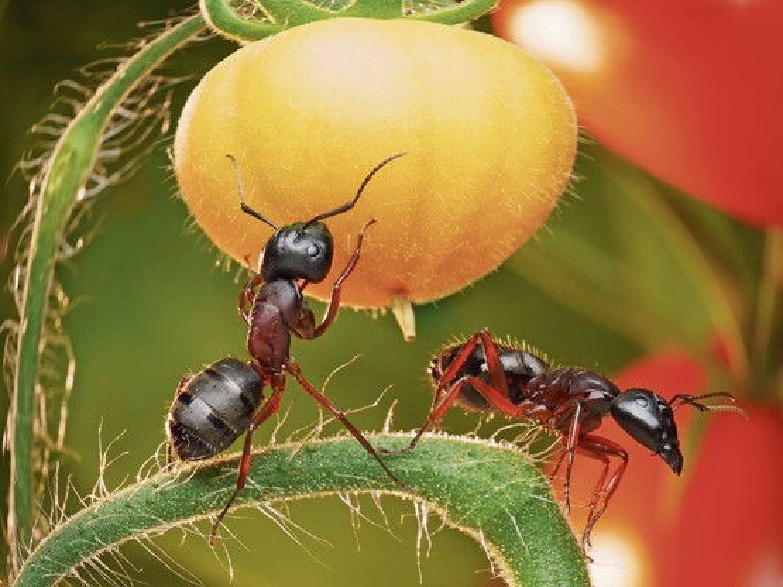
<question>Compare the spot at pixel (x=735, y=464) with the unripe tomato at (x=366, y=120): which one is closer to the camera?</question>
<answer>unripe tomato at (x=366, y=120)</answer>
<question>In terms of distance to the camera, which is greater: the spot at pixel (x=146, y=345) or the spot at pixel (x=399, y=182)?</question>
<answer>spot at pixel (x=146, y=345)</answer>
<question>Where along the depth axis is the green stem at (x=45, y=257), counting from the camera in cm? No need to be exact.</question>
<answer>8</answer>
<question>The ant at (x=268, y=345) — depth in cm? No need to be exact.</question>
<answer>7</answer>
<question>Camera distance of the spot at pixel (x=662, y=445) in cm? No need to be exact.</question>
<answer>7</answer>
